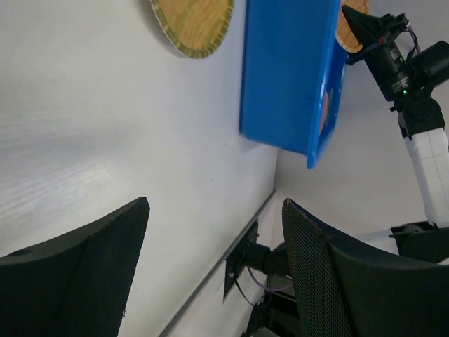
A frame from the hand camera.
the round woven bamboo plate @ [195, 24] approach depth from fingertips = 24.5 cm
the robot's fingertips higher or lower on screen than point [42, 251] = higher
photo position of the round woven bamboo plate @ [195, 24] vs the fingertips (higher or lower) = higher
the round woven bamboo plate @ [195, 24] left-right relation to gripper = left
